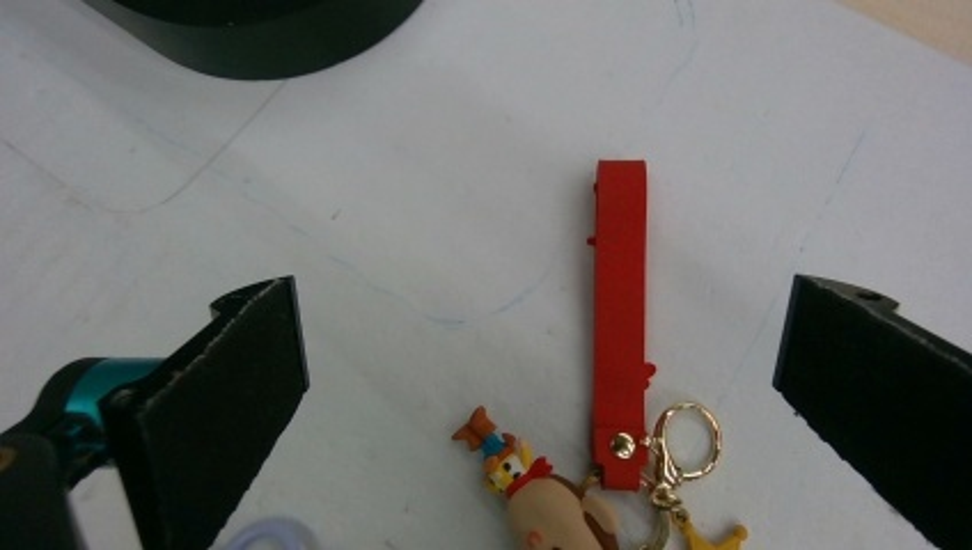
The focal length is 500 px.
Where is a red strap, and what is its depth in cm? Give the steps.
Pixel: (622, 372)
Opposite edges: (619, 161), (623, 489)
Size in pixels = sqrt((623 - 619)^2 + (489 - 161)^2) = 328 px
True size: about 10.6 cm
Depth = focal length * true size / size in pixels = 500 * 10.6 / 328 = 16.2 cm
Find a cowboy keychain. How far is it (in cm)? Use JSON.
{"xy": [562, 519], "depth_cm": 13.3}
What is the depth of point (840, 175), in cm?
18.4
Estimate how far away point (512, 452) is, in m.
0.147
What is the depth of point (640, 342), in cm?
16.0
